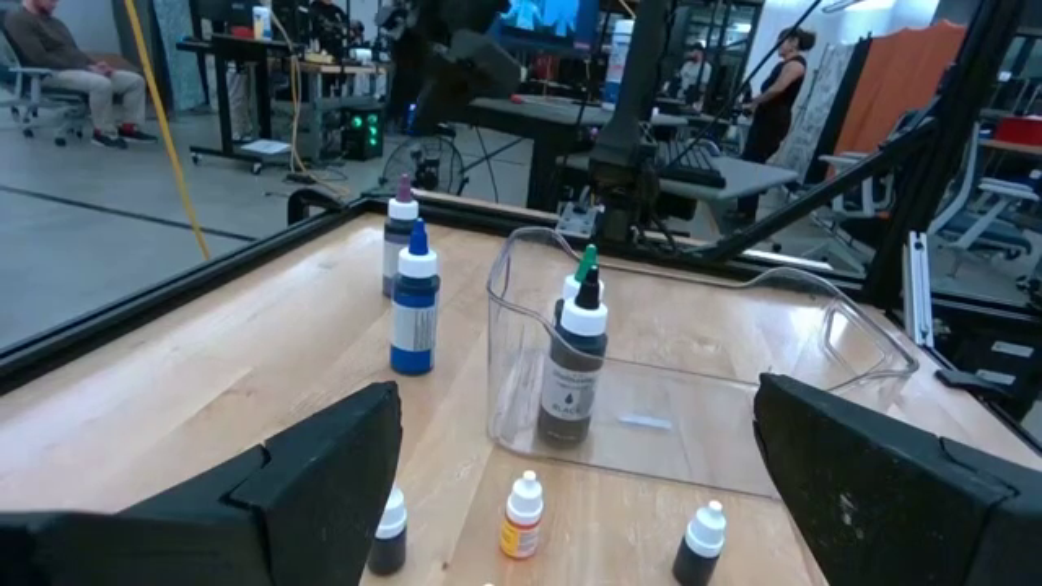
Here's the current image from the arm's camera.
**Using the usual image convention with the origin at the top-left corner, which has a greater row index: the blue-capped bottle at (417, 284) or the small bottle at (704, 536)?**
The small bottle.

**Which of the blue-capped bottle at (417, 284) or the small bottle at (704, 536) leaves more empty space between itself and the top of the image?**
The small bottle.

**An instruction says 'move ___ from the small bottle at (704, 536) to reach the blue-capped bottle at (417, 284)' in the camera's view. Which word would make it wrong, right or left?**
Right.

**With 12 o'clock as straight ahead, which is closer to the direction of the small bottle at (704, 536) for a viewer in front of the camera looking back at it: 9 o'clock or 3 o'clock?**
9 o'clock.

